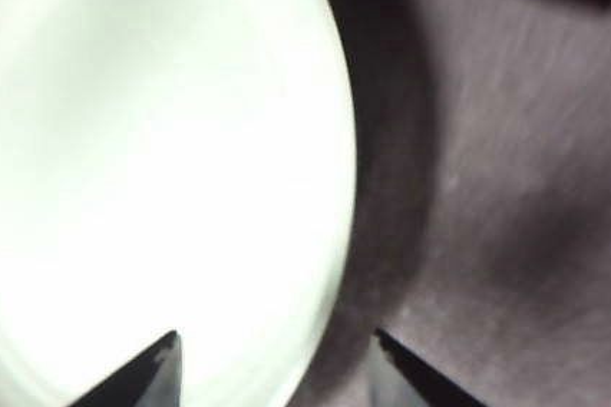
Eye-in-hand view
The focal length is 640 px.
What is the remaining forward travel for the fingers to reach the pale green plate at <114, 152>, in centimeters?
About 9.3 centimeters, forward only.
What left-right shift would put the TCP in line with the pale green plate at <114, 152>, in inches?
From here, 2.1 inches to the left.
